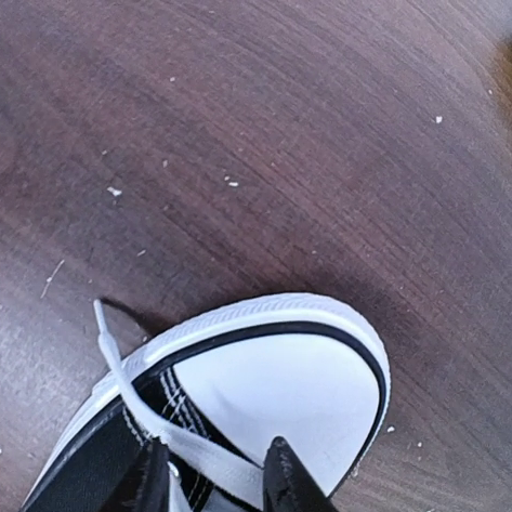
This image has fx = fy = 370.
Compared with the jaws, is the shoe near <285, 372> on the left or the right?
right
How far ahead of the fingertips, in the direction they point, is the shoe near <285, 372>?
roughly 0.7 inches
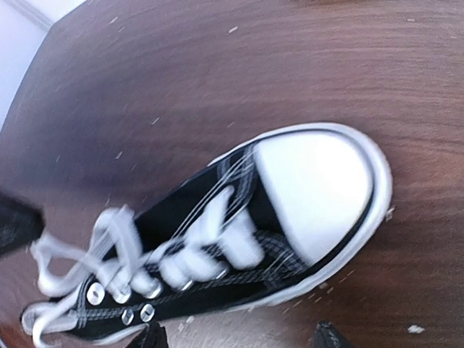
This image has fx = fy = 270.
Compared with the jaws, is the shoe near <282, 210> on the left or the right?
right
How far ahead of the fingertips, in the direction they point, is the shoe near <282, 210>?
roughly 1.8 inches
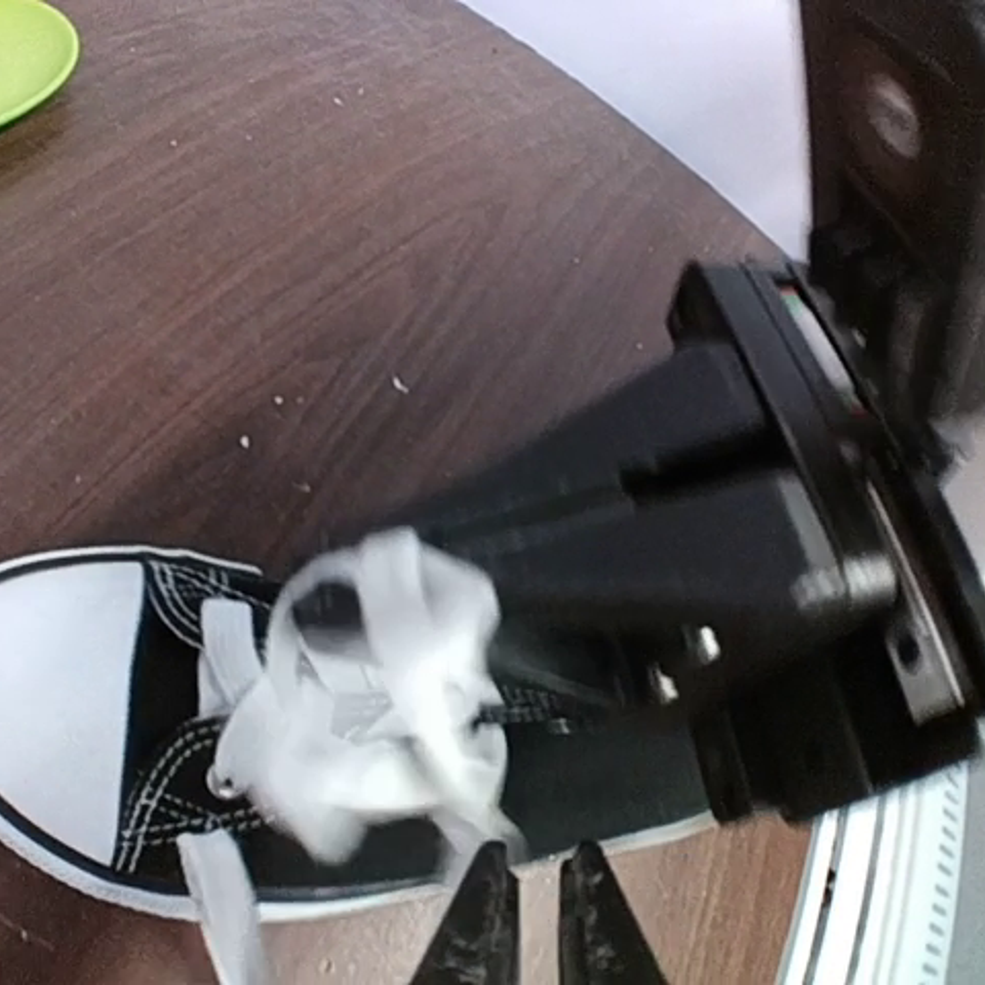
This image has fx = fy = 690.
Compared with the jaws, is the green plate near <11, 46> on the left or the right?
left
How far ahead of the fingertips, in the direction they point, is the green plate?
roughly 8.8 inches
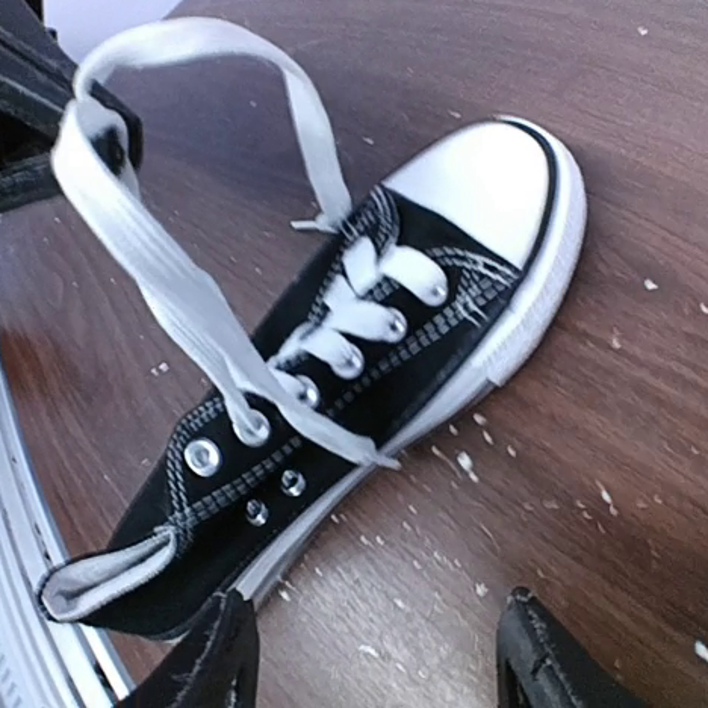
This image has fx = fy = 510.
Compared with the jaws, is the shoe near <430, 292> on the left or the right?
right
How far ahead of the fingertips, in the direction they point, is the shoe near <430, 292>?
roughly 3.1 inches
